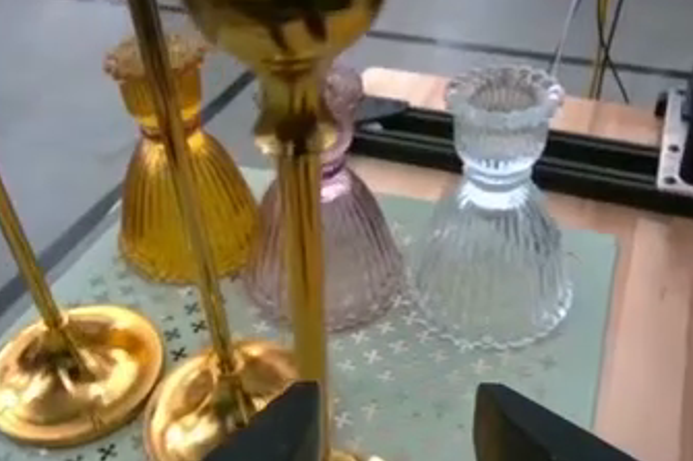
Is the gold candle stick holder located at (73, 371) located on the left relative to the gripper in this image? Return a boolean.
True
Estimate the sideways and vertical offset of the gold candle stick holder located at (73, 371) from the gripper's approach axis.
10.4 centimetres to the left, 5.1 centimetres down
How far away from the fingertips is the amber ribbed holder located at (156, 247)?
About 20.3 centimetres
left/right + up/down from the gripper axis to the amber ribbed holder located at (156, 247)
8.9 centimetres to the left, 2.4 centimetres down
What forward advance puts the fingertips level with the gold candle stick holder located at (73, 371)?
About 11.6 centimetres
